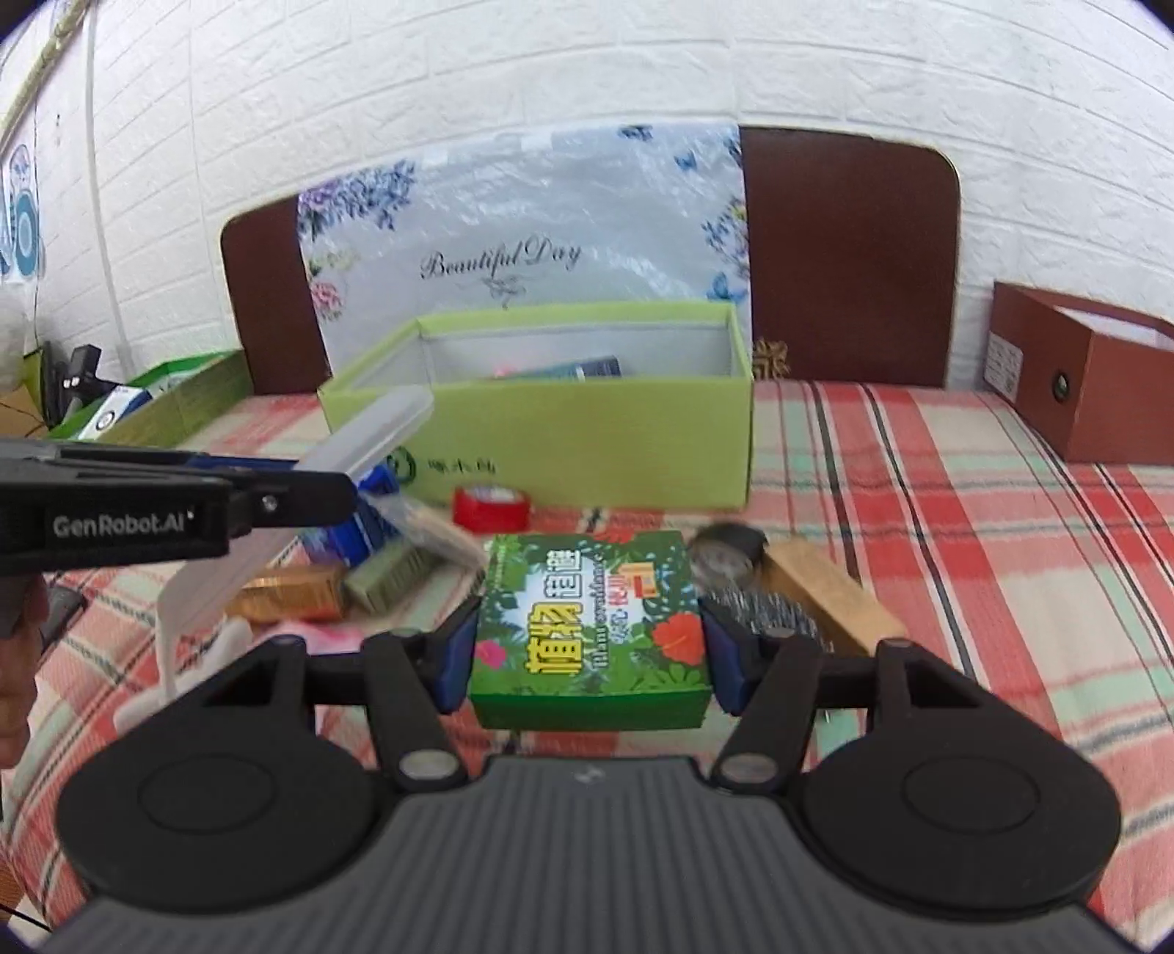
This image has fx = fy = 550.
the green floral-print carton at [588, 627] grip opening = 5.2 centimetres
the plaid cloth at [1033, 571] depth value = 23.6 centimetres
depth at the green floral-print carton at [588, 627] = 12.3 centimetres
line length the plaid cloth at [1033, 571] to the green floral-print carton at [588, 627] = 28.4 centimetres
